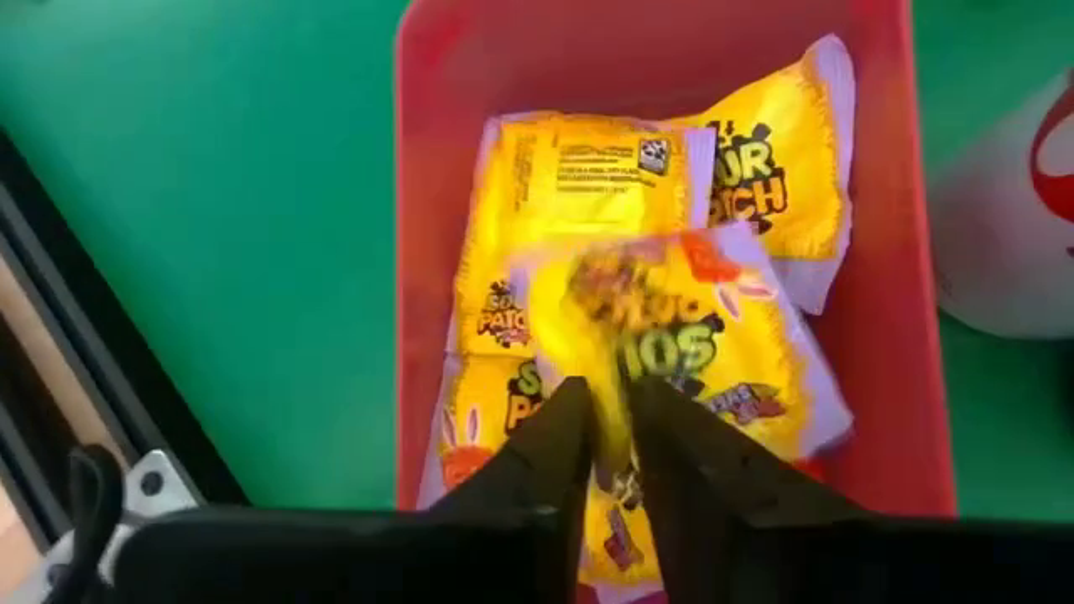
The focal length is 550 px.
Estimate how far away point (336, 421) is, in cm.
22.0
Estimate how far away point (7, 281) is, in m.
0.242
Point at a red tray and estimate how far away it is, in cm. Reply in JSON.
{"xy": [625, 57], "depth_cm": 16.5}
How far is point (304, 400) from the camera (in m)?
0.224
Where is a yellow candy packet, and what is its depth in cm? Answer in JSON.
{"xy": [781, 123], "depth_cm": 15.1}
